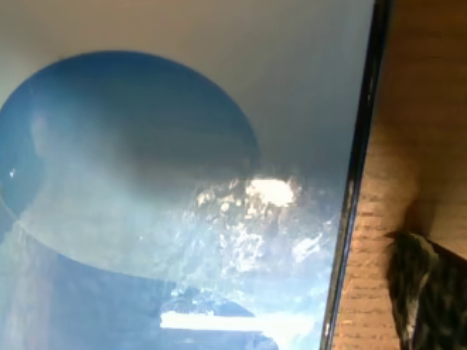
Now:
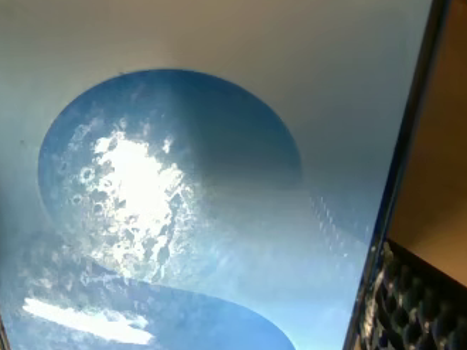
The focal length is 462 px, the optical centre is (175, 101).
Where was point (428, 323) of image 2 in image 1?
on the gripper
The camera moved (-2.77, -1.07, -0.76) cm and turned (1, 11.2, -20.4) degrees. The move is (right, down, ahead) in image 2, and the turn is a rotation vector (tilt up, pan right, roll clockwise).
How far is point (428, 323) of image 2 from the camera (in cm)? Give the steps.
Same point in image 1: it moves with the camera, so can't triangulate
Depth by eye ~ 7.5 cm
